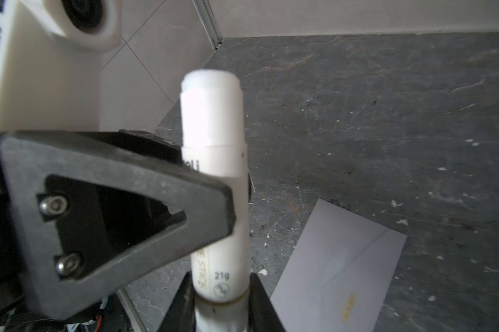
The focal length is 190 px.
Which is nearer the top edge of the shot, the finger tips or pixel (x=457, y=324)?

the finger tips

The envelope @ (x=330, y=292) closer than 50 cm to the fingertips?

yes

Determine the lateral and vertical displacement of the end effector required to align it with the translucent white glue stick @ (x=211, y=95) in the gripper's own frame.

left by 3 mm, then up by 80 mm

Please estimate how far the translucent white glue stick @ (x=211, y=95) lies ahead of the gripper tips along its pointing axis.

approximately 6 mm

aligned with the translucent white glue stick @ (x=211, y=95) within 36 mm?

no

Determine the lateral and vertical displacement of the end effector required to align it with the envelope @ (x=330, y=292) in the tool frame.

right by 141 mm, then down by 157 mm

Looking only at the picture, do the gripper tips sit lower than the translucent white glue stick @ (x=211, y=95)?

yes

